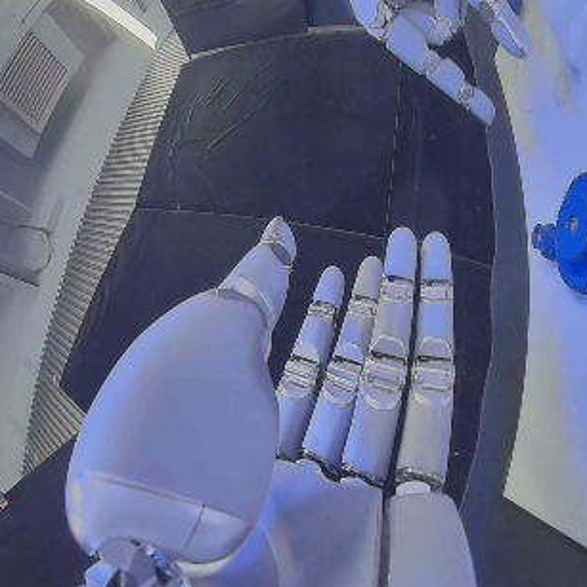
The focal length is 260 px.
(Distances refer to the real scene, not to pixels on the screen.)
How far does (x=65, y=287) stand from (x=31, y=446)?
0.731m

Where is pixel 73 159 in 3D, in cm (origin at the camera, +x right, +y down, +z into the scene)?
(-136.5, -72.7, 119.0)

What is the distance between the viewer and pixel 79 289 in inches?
38.45

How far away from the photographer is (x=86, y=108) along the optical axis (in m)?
1.259

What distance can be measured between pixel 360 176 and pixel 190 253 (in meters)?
0.598

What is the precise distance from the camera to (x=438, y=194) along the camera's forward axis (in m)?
0.707

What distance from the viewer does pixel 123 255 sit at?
913 mm

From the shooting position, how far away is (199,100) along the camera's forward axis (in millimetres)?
1068

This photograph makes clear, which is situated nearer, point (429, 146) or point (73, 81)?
point (429, 146)

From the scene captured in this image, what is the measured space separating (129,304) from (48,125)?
1.480 m

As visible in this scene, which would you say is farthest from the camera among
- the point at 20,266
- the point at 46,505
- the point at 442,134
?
the point at 20,266

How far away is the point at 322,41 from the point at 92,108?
5.016 ft

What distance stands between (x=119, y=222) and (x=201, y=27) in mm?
939

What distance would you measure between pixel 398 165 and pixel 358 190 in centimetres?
14.9

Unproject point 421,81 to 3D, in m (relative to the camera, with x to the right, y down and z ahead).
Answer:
(0.512, -0.641, 0.832)

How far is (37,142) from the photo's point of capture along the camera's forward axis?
108.6 centimetres

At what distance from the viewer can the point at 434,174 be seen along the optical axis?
724 mm

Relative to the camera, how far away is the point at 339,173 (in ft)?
2.639

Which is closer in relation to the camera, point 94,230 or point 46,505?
point 46,505

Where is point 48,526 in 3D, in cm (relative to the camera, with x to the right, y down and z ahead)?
(-64.9, 52.2, 38.1)

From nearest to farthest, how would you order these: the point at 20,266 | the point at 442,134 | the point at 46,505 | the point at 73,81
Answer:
1. the point at 46,505
2. the point at 442,134
3. the point at 20,266
4. the point at 73,81

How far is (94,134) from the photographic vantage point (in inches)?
49.56

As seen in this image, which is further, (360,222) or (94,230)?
(94,230)
